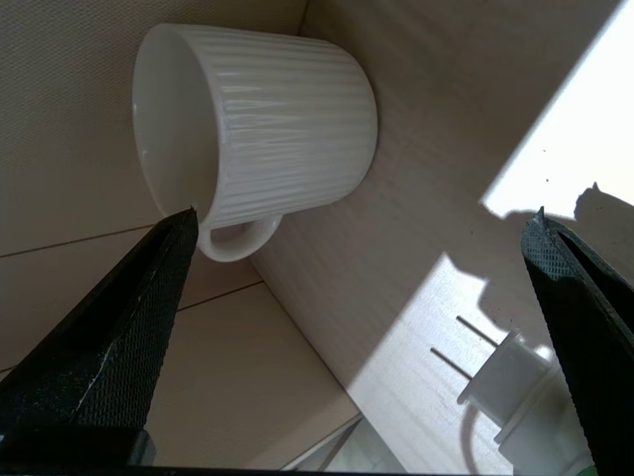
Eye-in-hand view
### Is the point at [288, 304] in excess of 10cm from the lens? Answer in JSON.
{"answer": true}

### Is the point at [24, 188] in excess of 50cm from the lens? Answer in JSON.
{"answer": false}

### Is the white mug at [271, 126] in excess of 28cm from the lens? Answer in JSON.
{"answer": false}

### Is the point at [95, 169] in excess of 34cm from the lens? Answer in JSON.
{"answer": false}

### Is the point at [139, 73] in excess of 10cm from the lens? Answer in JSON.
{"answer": true}

